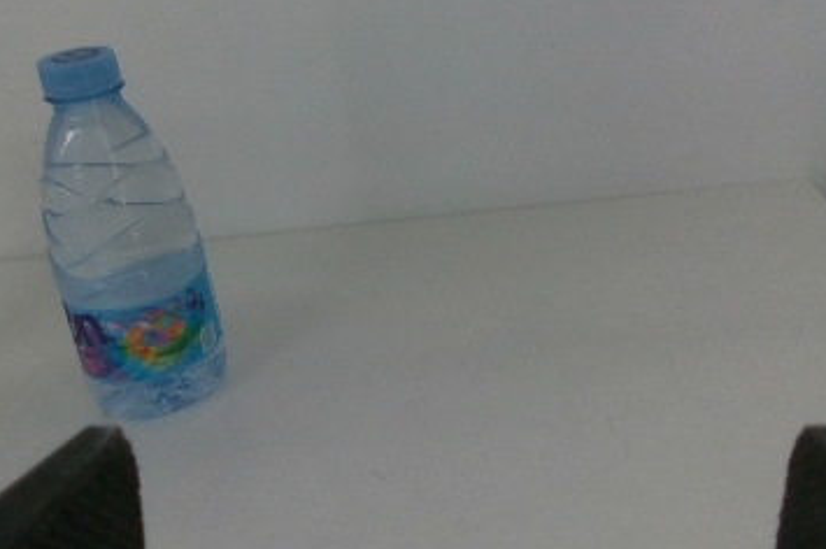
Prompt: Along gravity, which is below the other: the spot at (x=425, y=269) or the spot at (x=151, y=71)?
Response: The spot at (x=425, y=269).

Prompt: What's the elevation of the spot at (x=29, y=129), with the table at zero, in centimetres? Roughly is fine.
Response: 7 cm.

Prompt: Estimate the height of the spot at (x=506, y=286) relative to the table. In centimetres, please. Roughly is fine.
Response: 0 cm.

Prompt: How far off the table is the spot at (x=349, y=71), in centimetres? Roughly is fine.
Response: 9 cm.

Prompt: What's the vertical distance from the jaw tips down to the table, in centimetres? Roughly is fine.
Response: 19 cm.

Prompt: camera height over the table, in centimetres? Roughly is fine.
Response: 26 cm.

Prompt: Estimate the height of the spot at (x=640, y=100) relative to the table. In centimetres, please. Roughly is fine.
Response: 6 cm.

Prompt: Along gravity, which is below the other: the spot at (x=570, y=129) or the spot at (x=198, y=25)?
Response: The spot at (x=570, y=129).

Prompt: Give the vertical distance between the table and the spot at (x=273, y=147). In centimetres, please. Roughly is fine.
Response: 5 cm.

